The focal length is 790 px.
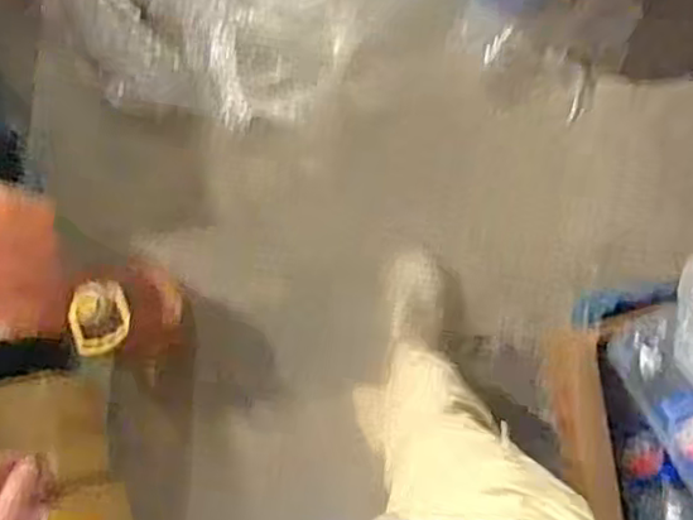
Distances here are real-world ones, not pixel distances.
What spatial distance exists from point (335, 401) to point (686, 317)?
2.536 ft

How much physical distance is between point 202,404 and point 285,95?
61.3 centimetres

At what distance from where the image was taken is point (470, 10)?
132.6 cm

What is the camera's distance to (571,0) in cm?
142.6

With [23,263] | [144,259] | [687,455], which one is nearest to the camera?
[687,455]

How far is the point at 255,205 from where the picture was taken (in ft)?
4.898

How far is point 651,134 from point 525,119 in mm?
235

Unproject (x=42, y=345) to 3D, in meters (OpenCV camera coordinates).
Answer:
(-0.501, 0.140, 1.274)

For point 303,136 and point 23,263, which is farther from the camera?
point 303,136

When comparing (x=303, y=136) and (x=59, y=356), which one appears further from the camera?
(x=303, y=136)

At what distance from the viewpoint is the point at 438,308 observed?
4.574 feet

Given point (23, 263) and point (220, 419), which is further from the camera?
point (220, 419)

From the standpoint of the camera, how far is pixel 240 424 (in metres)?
1.506

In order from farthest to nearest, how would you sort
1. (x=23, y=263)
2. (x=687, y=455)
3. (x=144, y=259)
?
(x=144, y=259) → (x=23, y=263) → (x=687, y=455)

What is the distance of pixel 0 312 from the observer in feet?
3.964

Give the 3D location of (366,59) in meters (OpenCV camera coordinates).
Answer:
(0.037, -0.388, 1.534)

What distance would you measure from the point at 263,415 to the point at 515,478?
33.83 inches

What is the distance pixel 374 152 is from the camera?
1646 mm

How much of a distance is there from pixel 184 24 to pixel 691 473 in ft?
3.679

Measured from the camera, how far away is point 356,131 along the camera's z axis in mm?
1607

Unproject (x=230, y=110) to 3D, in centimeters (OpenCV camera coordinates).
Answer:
(-21.5, -27.5, 144.1)

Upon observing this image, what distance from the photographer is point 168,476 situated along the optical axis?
1477 millimetres

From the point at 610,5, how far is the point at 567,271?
54.6cm
